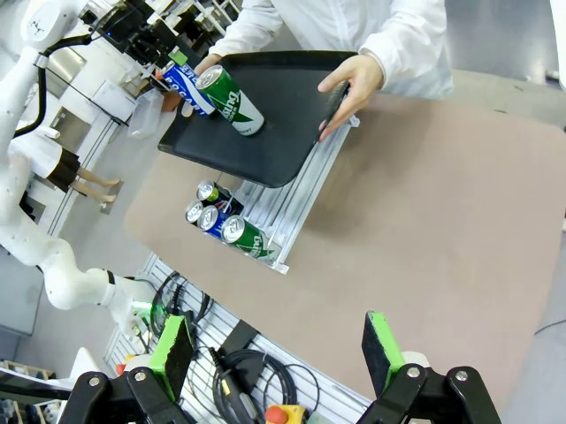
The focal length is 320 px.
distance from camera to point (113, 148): 3.8 m
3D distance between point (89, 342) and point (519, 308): 3.2 m
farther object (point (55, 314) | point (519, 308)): point (55, 314)
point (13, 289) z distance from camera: 3.2 m
